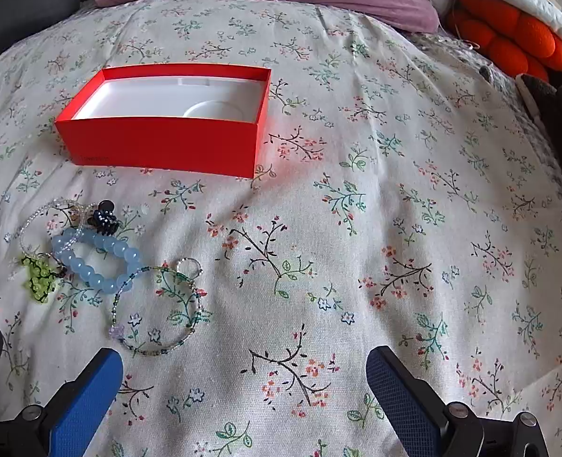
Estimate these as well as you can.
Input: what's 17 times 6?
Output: 102
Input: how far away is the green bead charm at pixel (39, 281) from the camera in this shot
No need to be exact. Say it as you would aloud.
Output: sixteen centimetres
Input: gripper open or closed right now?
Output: The gripper is open, with a wide gap between its two fingers.
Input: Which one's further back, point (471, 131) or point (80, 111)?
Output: point (471, 131)
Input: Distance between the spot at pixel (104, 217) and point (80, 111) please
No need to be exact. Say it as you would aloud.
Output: twelve centimetres
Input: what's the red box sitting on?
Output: It's sitting on a white floral bed cover.
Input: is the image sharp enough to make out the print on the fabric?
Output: Yes, the print is clear
